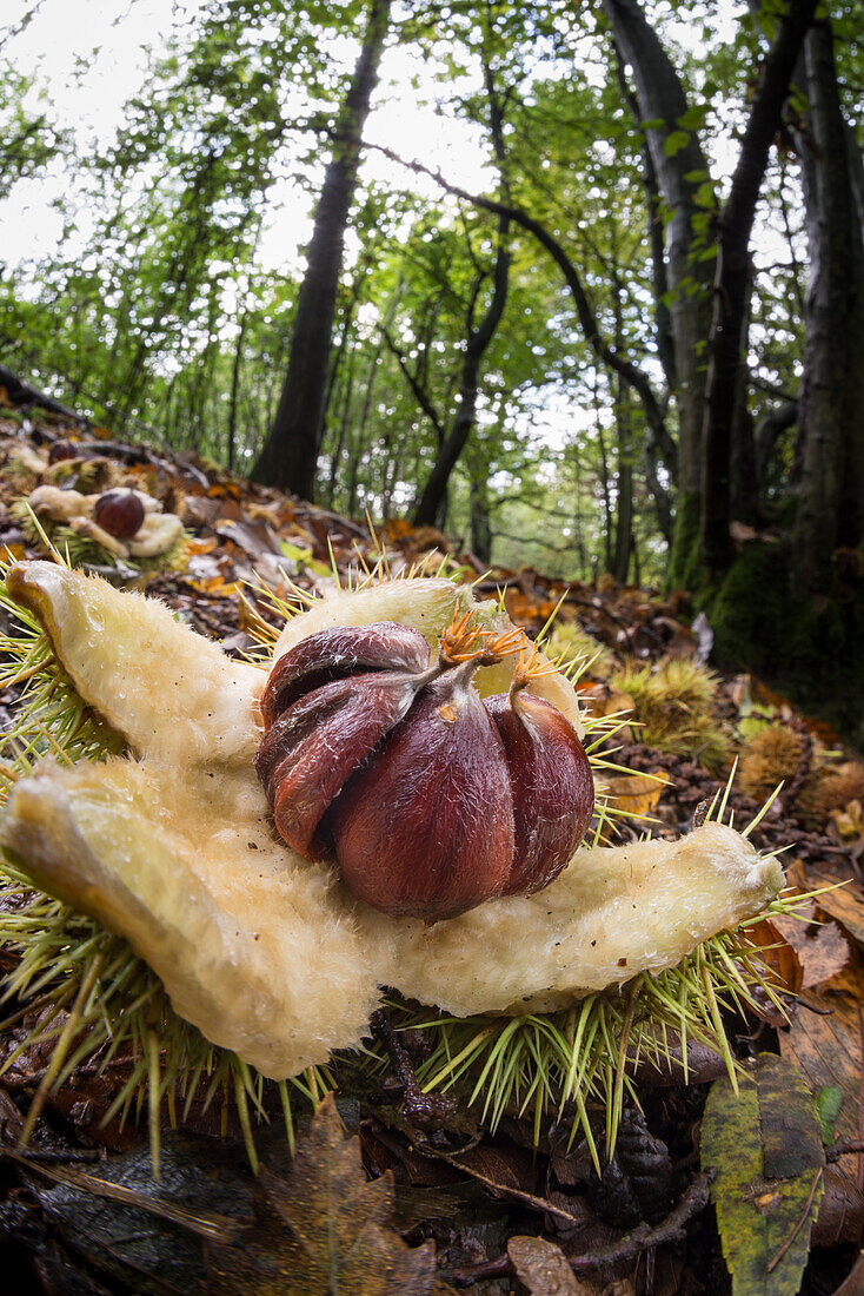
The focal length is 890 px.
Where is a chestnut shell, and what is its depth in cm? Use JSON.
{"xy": [418, 773], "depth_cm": 10.2}
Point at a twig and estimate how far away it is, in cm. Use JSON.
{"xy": [604, 1254], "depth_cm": 9.9}
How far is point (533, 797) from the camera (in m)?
0.107
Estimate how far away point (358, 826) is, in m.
0.103
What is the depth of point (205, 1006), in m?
0.087
